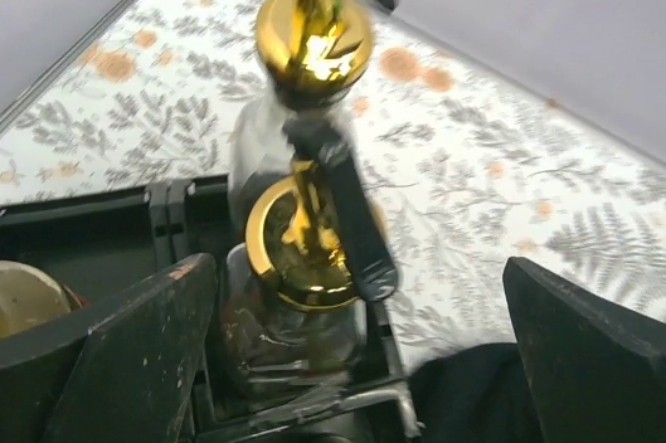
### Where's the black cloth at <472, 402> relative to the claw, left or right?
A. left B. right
B

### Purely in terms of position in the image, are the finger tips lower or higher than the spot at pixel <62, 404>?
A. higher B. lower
A

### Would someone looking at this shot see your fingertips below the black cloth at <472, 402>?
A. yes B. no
B

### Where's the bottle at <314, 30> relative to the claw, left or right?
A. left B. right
A

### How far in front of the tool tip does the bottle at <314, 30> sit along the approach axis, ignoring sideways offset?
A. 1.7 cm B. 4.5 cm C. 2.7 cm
B

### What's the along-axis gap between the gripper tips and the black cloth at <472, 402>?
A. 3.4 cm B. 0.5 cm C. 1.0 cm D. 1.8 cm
A

